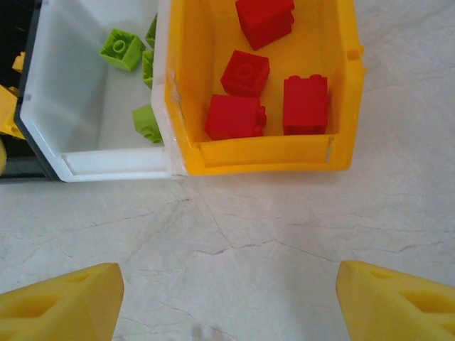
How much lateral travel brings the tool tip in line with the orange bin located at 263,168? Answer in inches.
Right: 1.0 inches
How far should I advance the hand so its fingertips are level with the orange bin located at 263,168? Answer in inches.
About 4.6 inches
